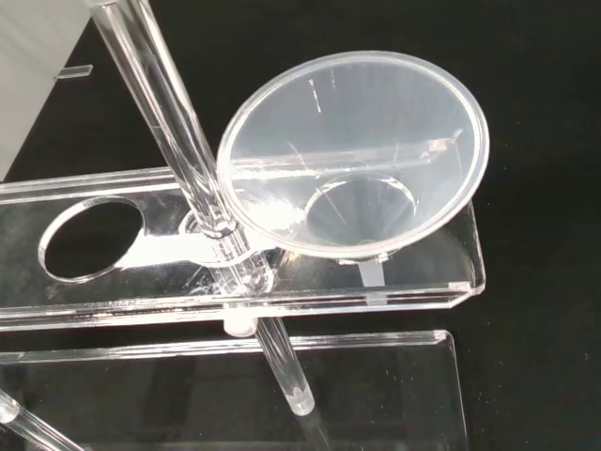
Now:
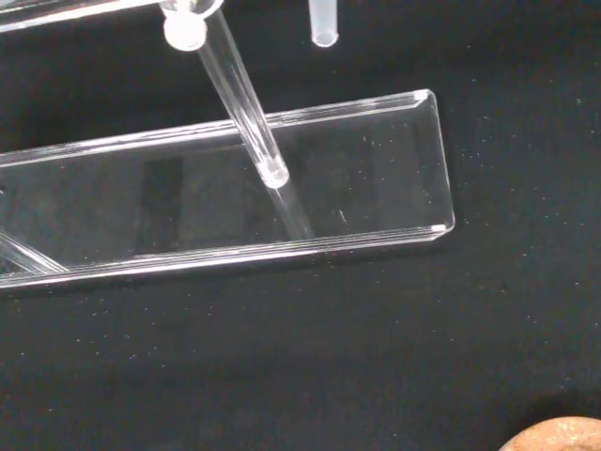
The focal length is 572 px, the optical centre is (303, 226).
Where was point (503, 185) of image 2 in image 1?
[517, 436]
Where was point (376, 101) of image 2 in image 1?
[398, 335]
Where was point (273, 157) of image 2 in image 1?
[302, 389]
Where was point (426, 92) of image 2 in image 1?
[445, 333]
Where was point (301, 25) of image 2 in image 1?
hidden
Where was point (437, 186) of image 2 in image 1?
[454, 430]
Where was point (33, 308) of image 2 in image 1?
out of view
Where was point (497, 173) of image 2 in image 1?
[511, 422]
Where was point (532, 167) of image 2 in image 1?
[545, 420]
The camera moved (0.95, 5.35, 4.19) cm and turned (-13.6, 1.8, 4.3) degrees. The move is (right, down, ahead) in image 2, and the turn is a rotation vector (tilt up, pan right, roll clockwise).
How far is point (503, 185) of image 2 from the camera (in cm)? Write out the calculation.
Match in image 1: (517, 436)
Lens distortion: small
Corrected for the turn = (517, 436) rotated by (13.6, -1.8, -4.3) degrees = (495, 276)
Disparity in y = 276 − 185 = 91 px
Pixels from centre = 276 − 226 = 50 px
Depth = (focal length × move down − pixels from centre × move ahead) / disparity = (572 × 5.35 − 50 × 4.19) / 91 = (3060.2 − 209.5) / 91 = 2850.7 / 91 = 31.3 cm
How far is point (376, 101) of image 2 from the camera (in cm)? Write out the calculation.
Match in image 1: (398, 335)
Lens distortion: small
Corrected for the turn = (398, 335) rotated by (13.6, -1.8, -4.3) degrees = (381, 191)
Disparity in y = 191 − 101 = 90 px
Pixels from centre = 191 − 226 = -35 px
Depth = (focal length × move down − pixels from centre × move ahead) / disparity = (572 × 5.35 − (-35) × 4.19) / 90 = (3060.2 − (-146.65)) / 90 = 3206.85 / 90 = 35.6 cm
